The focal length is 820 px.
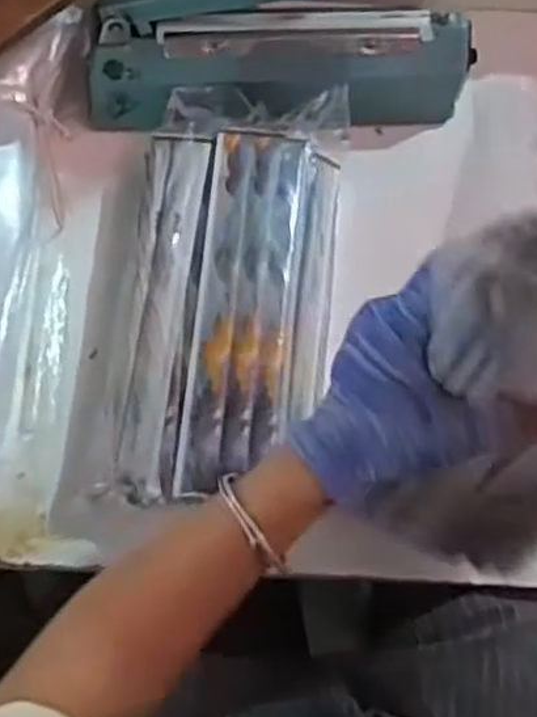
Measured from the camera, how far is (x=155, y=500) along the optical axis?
55.6 cm

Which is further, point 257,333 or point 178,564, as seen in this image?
point 257,333

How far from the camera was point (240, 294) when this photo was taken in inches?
22.79

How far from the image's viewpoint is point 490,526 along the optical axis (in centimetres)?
49.4

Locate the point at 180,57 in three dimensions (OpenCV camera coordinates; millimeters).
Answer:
(-69, -235, 618)

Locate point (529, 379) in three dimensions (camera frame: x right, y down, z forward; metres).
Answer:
(0.115, 0.009, 0.371)

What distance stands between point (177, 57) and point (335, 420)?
359mm

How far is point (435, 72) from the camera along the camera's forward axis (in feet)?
2.125

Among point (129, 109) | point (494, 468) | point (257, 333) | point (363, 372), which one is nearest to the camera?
point (363, 372)

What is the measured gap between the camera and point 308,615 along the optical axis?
938mm

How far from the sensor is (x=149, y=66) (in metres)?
0.613

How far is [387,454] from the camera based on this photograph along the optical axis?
1.280ft

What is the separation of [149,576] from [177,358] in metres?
0.183

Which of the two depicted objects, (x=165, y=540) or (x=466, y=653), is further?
(x=466, y=653)

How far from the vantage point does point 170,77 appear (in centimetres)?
62.1

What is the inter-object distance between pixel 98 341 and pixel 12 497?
130 mm

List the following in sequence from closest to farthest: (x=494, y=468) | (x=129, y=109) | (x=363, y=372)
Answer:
(x=363, y=372) → (x=494, y=468) → (x=129, y=109)

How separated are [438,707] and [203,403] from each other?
269 millimetres

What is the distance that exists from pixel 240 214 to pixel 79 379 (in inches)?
6.82

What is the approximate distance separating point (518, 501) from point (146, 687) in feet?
0.727

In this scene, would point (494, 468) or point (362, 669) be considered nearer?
point (494, 468)

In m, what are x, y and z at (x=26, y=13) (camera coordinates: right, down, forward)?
(-0.164, -0.234, 0.530)

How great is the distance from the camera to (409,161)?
0.675 metres
